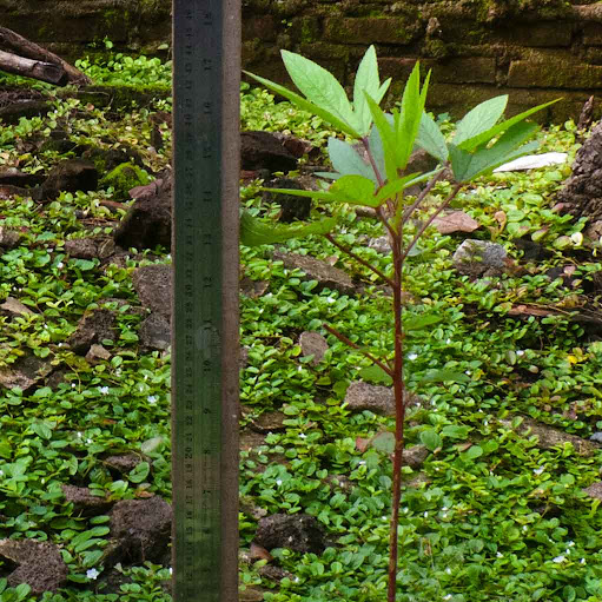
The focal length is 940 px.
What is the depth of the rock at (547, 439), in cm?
369.3
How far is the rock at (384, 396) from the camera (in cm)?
375.2
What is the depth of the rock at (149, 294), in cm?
419.1
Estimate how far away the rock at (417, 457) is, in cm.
345.1
